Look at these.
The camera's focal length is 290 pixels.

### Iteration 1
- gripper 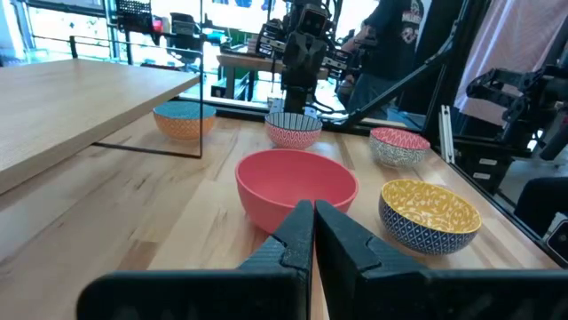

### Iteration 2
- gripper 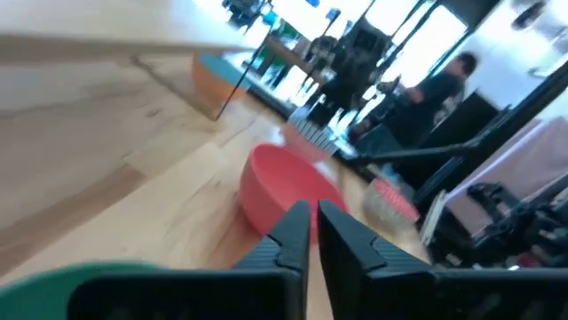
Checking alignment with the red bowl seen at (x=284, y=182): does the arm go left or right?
Left, as far as I can tell.

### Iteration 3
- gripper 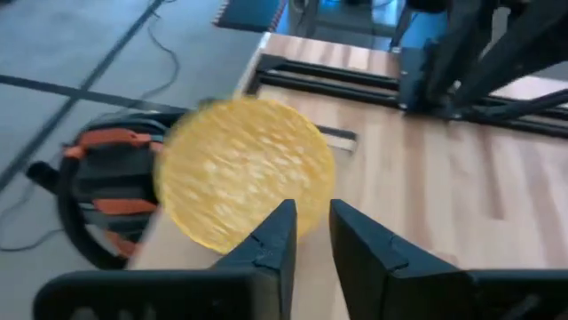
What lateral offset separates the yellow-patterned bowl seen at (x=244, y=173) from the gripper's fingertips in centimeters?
Best guess: 4.2 cm left.
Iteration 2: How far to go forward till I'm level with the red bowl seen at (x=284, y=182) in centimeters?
I'd say 29.0 cm.
